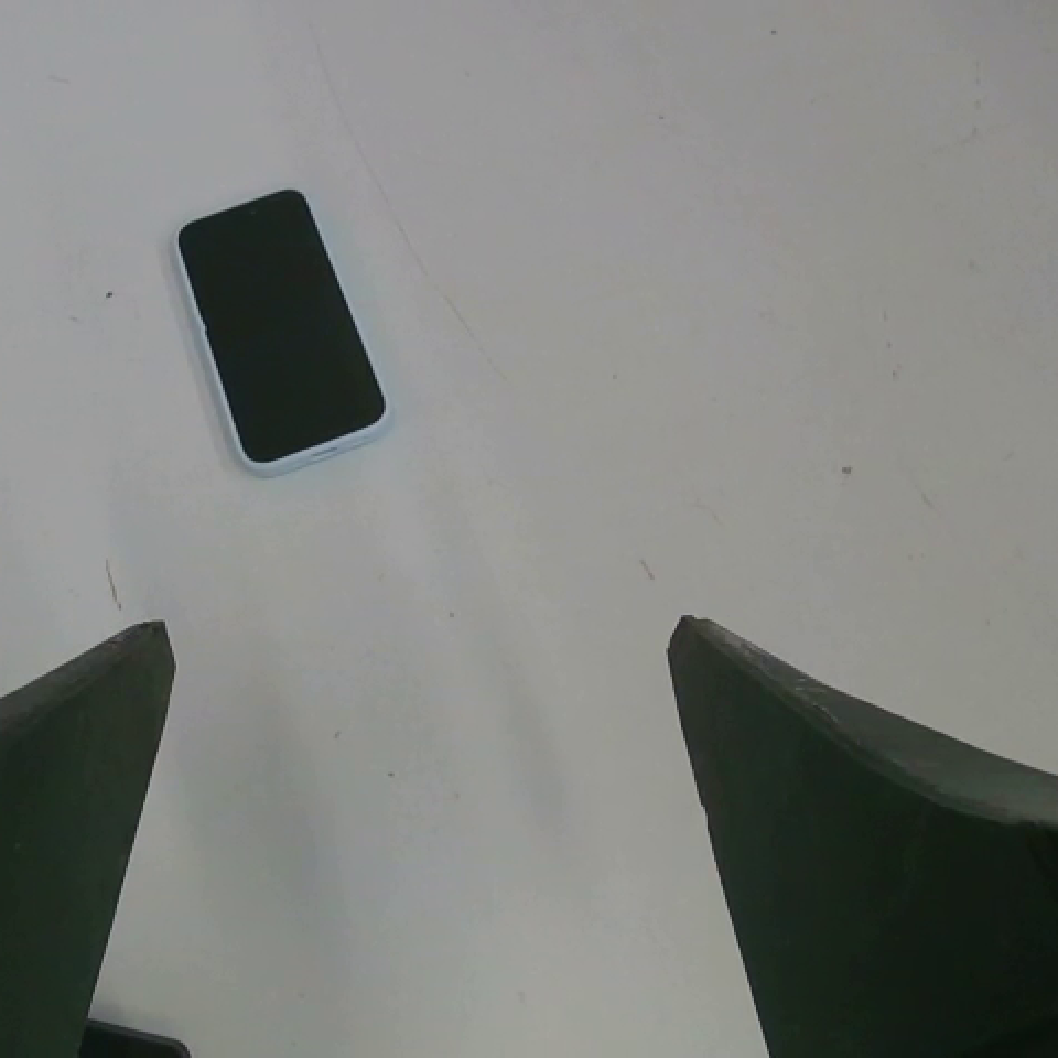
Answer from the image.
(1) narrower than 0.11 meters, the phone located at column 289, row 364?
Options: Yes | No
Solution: Yes
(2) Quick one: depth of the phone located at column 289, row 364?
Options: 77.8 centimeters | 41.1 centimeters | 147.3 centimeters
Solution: 41.1 centimeters
